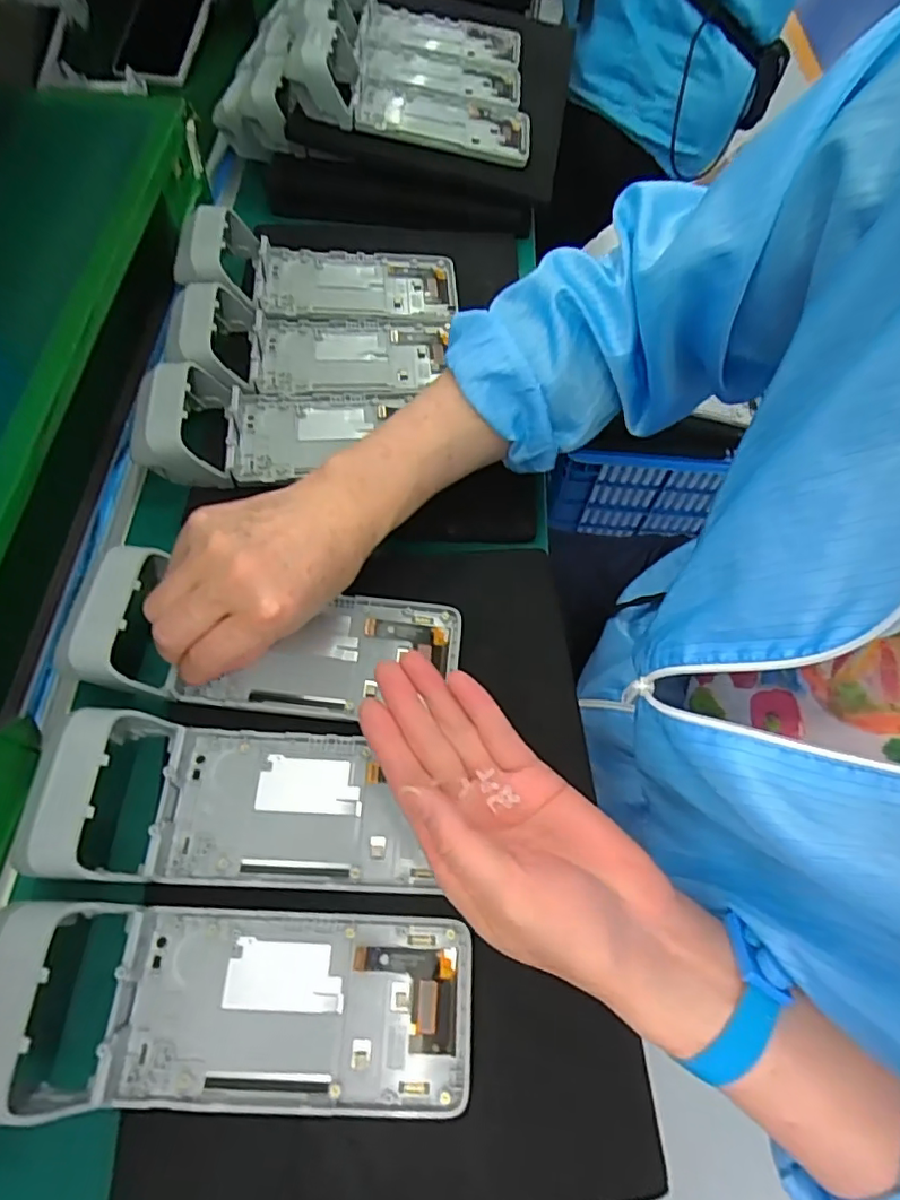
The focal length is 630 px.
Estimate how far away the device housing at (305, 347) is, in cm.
49.4
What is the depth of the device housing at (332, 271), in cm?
53.5
